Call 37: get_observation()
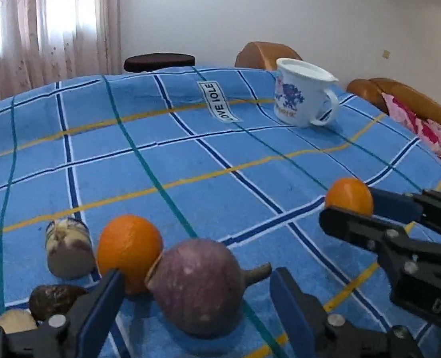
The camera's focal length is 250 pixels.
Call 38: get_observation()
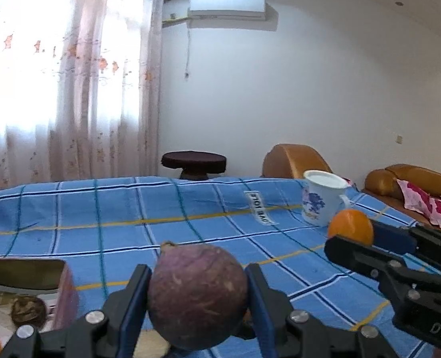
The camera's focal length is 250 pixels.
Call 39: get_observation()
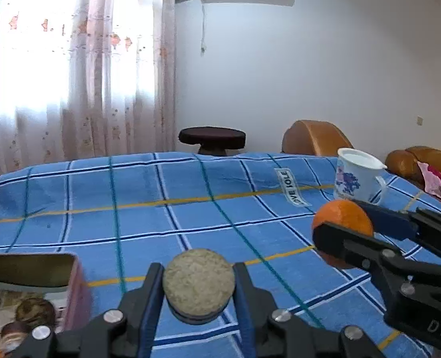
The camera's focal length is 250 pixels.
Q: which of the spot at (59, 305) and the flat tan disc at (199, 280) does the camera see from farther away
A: spot at (59, 305)
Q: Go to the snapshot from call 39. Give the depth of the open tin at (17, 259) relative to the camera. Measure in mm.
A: 159
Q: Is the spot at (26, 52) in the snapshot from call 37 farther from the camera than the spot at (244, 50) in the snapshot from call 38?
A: nope
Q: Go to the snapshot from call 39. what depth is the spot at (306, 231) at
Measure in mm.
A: 328
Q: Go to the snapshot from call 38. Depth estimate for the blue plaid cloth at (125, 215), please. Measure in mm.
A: 400
